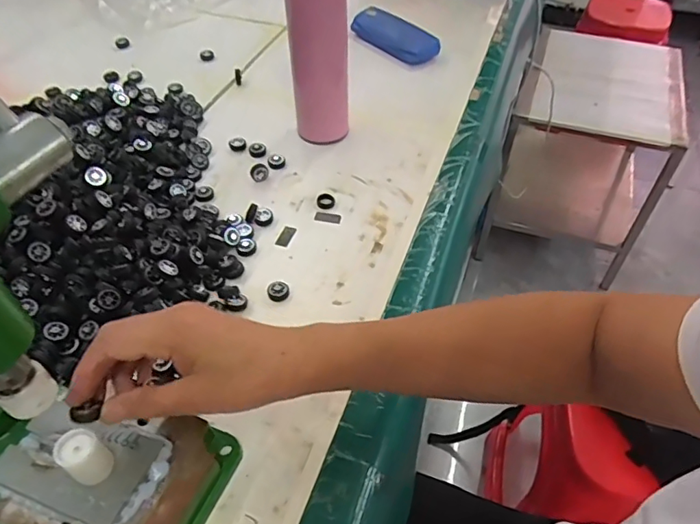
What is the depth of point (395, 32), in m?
0.774
